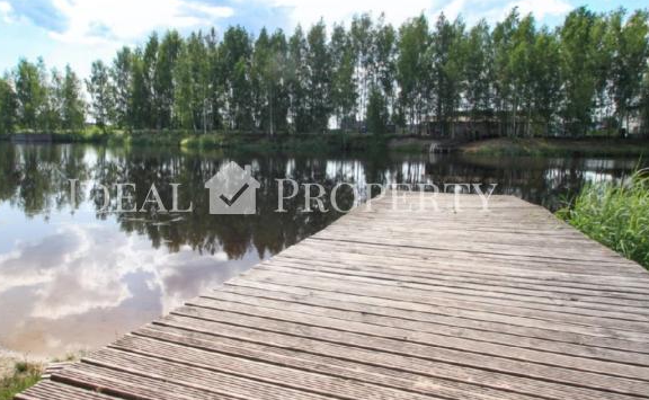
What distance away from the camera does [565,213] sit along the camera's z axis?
1107 centimetres

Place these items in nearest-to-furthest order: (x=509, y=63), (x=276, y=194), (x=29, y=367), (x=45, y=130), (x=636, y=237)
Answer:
(x=29, y=367) → (x=636, y=237) → (x=276, y=194) → (x=509, y=63) → (x=45, y=130)

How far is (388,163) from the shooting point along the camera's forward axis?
34029 millimetres

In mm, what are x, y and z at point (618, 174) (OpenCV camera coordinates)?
(15484, -1406, 26875)

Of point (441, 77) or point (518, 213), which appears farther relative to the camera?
point (441, 77)

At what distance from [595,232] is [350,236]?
3998mm

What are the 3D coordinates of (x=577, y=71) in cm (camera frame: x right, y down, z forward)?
(2275, -1171, 4536)

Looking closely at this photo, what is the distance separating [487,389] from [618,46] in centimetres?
5176

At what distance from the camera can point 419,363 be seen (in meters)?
2.79

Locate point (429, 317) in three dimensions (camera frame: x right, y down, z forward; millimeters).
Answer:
(757, 856, 3575)

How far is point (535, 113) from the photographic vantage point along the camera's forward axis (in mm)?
47715

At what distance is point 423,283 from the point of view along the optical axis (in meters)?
4.47

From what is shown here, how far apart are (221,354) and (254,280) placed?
5.36 ft

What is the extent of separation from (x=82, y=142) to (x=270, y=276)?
68.9 metres

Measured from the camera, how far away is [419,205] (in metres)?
9.76

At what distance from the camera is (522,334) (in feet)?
10.9

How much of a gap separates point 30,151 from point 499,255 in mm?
49177

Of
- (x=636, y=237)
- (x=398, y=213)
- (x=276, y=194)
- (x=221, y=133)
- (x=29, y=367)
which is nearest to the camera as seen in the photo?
(x=29, y=367)

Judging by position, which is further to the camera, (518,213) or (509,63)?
(509,63)

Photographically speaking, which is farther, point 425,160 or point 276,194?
point 425,160

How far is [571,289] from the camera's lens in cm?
438

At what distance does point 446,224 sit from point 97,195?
14.7m

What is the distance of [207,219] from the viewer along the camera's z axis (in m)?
13.6
